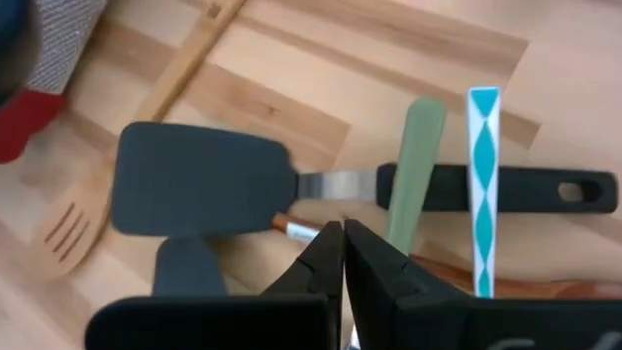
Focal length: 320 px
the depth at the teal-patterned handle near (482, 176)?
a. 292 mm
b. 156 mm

b. 156 mm

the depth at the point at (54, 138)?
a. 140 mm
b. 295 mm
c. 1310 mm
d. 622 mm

b. 295 mm

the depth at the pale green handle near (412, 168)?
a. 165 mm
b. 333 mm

a. 165 mm

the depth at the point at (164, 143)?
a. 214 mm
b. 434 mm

a. 214 mm

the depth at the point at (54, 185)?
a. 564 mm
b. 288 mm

b. 288 mm

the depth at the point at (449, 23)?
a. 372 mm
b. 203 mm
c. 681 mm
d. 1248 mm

b. 203 mm

